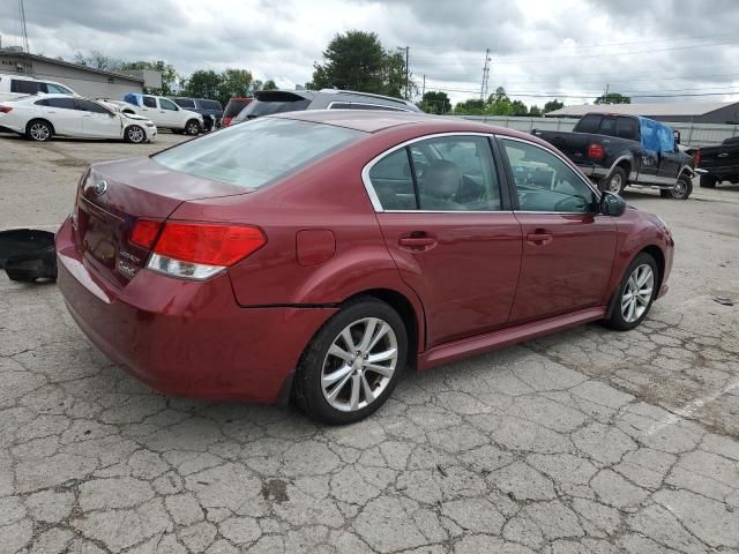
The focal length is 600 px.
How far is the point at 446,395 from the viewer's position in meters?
3.54

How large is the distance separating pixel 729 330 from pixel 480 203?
3.05 meters

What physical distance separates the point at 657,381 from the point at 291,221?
280 cm

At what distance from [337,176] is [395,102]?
7542 millimetres

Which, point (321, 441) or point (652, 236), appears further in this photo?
point (652, 236)

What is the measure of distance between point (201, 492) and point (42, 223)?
5.55 meters

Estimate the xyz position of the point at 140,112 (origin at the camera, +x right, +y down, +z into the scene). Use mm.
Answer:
(-10329, -7415, 27141)

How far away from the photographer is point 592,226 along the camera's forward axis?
414 centimetres

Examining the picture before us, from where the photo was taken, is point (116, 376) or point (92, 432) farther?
point (116, 376)

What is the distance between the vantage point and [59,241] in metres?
3.44

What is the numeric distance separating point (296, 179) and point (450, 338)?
4.39 feet

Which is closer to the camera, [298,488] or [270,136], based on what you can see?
[298,488]

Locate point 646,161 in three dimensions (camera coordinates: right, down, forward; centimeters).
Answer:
(592, -248, 1288)

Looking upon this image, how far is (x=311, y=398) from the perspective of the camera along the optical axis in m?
2.87

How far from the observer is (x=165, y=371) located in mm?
2533

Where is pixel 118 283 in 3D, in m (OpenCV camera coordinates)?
(-1.12, 0.03, 2.68)

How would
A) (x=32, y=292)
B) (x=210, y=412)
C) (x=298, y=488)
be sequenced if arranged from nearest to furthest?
1. (x=298, y=488)
2. (x=210, y=412)
3. (x=32, y=292)

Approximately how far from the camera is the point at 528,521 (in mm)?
2521

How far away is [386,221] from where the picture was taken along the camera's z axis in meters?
2.97

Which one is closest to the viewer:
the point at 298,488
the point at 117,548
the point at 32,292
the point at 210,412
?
the point at 117,548

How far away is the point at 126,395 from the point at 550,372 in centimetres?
262

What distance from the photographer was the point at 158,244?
2.51 meters

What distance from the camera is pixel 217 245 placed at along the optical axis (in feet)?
8.14
